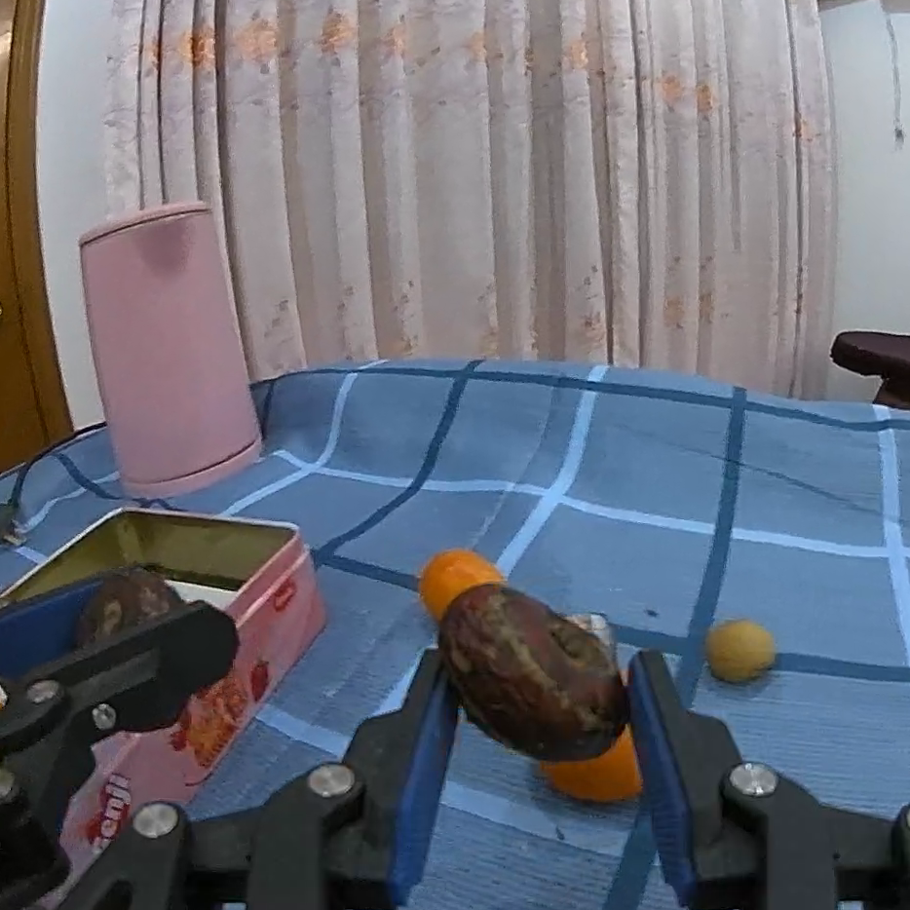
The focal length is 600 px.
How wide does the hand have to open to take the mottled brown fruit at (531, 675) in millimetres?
26
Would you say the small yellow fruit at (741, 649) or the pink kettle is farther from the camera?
pink kettle
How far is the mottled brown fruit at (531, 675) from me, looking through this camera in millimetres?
102
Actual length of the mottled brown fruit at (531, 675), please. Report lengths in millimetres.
39
